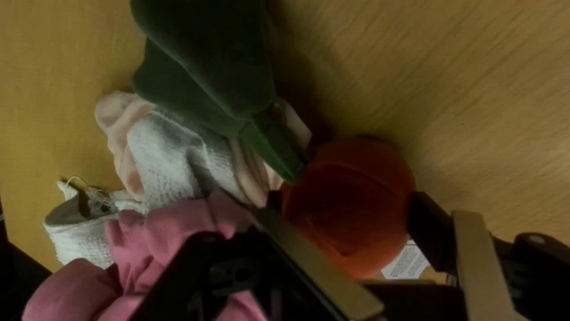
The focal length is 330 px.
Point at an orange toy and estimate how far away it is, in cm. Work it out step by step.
Pixel: (347, 197)
Edge pixels: (312, 160), (405, 242)
Apparent size = sqrt((405 - 312)**2 + (242 - 160)**2) = 124 px
Real size ~ 6.2 cm
Distance = focal length * real size / apparent size = 330 * 6.2 / 124 = 16.5 cm
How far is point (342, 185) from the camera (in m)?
0.162
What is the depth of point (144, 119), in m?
0.199
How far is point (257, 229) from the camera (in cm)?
12.0
